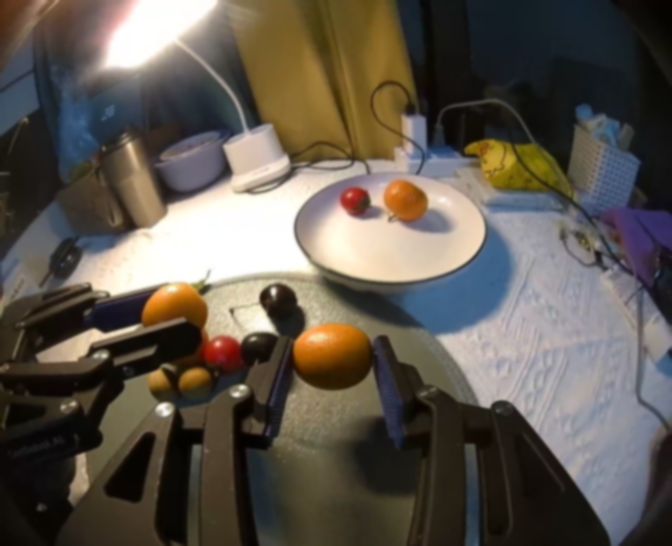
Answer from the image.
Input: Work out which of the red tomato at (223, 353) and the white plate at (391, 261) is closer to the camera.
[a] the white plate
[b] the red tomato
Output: [b]
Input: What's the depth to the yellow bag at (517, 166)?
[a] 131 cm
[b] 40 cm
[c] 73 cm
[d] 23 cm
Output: [d]
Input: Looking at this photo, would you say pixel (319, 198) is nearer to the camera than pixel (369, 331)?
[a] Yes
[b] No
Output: [b]
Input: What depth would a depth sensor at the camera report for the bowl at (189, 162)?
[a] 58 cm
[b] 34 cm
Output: [b]
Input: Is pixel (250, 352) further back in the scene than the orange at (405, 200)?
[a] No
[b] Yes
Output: [a]
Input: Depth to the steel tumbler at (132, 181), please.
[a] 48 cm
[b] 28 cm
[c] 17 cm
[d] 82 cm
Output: [b]
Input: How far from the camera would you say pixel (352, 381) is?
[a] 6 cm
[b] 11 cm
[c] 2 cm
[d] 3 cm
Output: [b]
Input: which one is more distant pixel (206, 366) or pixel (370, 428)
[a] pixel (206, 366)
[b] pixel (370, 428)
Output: [a]
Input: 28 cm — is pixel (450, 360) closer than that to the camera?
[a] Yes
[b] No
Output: [a]
